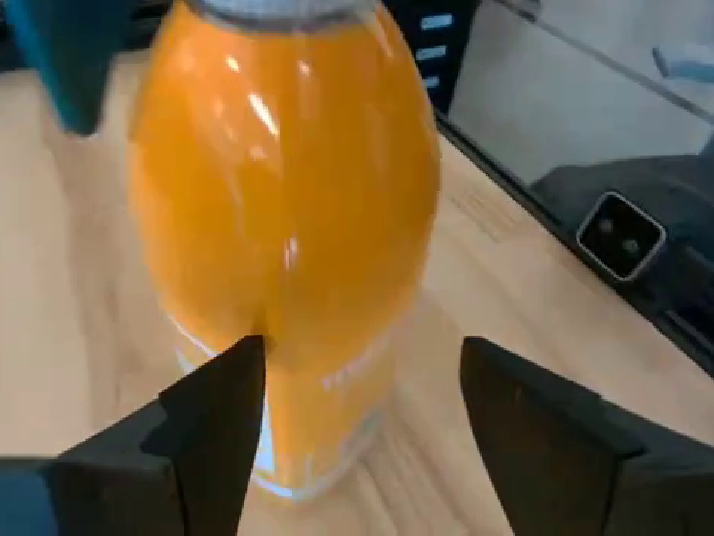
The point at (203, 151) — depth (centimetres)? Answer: 9.5
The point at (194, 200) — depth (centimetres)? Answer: 10.0
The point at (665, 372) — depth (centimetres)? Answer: 29.8
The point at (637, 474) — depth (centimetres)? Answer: 5.8
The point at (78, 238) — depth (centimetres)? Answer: 33.0
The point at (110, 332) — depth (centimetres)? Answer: 28.5
